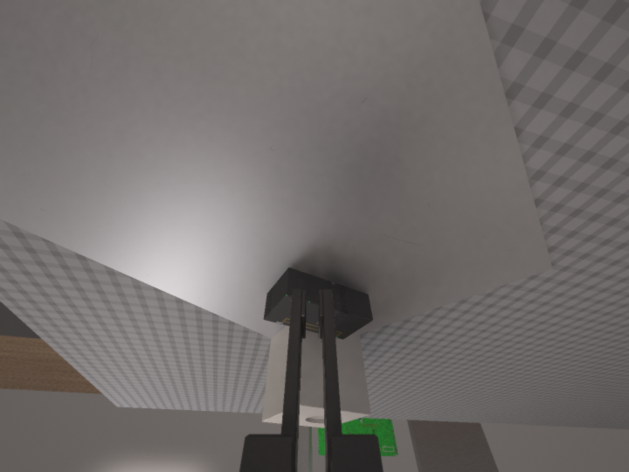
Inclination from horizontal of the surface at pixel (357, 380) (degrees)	90 deg
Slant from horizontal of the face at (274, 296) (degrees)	90 deg
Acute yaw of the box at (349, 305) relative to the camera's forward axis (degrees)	59 deg
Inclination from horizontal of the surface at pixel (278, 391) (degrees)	90 deg
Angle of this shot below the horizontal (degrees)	45 deg
